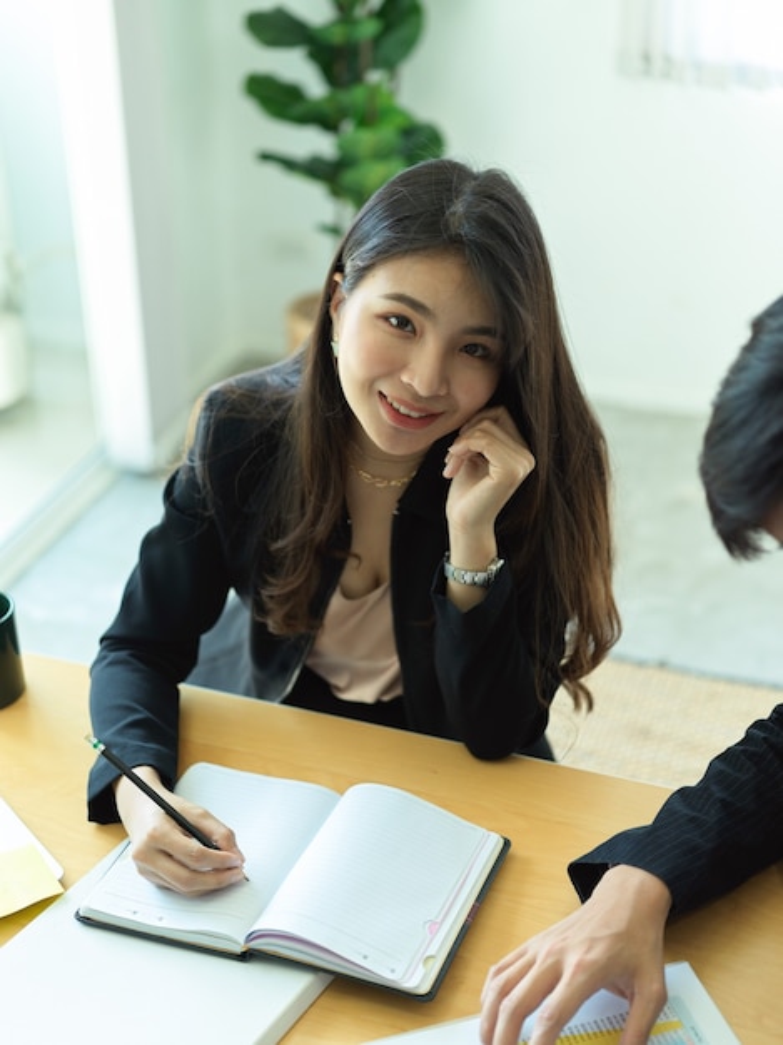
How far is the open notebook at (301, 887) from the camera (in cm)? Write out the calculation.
Endpoints: (122, 849), (468, 928)
Real size ≈ 31.1 cm
Size in the image = √((468 - 122)² + (928 - 849)²) = 355 px
Focal length ≈ 1310 px
Depth = focal length · real size / size in the image = 1310 · 31.1 / 355 = 114.8 cm
